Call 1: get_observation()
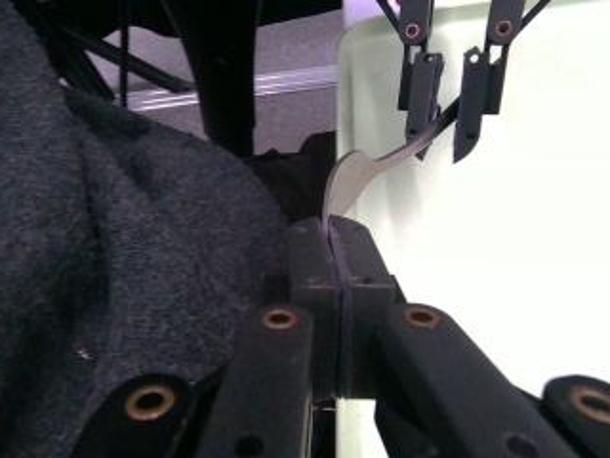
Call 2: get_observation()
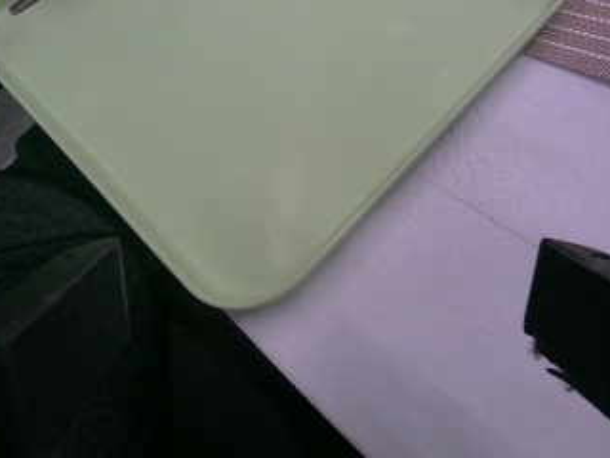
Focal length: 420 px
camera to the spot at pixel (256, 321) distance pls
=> 18.4 cm from the camera.
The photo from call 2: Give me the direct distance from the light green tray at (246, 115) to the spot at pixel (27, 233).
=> It comes to 13.6 cm.
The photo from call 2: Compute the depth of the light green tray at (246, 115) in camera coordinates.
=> I'd estimate 23.6 cm.
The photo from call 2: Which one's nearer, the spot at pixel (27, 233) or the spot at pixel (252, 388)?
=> The spot at pixel (252, 388) is the nearer one.
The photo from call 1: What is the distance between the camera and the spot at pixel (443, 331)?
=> 7.0 cm or so.
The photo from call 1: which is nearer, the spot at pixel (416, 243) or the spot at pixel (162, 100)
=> The spot at pixel (416, 243) sits closer.
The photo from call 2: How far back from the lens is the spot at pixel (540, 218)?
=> I'd say 18.2 cm.
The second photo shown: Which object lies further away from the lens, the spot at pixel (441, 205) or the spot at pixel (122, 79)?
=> I think the spot at pixel (122, 79).
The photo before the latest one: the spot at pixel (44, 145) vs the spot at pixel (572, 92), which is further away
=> I think the spot at pixel (572, 92).
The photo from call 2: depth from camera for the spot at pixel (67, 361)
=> 6.6 cm from the camera.
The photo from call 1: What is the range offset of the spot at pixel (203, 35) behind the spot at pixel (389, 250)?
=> Around 17.6 cm deeper.
